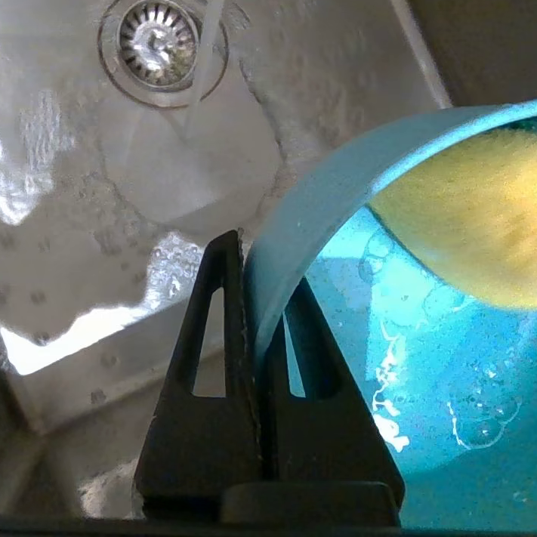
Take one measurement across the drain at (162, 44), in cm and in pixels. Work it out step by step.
True size ≈ 7.1 cm
Edges: (120, 44), (197, 44)
Size in pixels = 197 - 120 = 77 px
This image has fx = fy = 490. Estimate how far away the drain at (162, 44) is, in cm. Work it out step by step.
Distance = focal length * true size / size in pixels = 490 * 7.1 / 77 = 45.2 cm
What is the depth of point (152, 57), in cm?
44.4
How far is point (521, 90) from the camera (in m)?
0.403
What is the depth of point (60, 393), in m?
0.405
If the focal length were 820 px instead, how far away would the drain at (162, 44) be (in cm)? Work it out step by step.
Distance = focal length * true size / size in pixels = 820 * 7.1 / 77 = 75.6 cm
